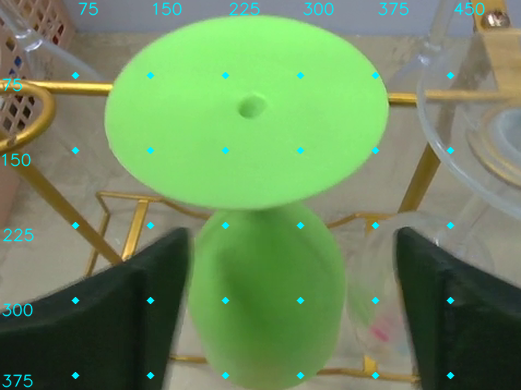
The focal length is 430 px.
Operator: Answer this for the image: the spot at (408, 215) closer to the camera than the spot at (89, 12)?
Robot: yep
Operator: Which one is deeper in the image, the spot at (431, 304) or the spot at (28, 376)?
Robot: Of the two, the spot at (28, 376) and the spot at (431, 304), the farther is the spot at (431, 304).
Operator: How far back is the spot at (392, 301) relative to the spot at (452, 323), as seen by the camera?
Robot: Along the depth axis, the spot at (392, 301) lies beyond the spot at (452, 323) by 4.1 in.
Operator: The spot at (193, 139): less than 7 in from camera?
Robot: yep
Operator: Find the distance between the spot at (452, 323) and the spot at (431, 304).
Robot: The estimated distance from the spot at (431, 304) to the spot at (452, 323) is 0.6 in.
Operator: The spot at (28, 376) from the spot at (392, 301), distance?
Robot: The 3D distance between the spot at (28, 376) and the spot at (392, 301) comes to 6.6 in.
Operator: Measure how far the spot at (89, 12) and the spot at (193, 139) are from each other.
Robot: The distance of the spot at (89, 12) from the spot at (193, 139) is about 23.8 in.
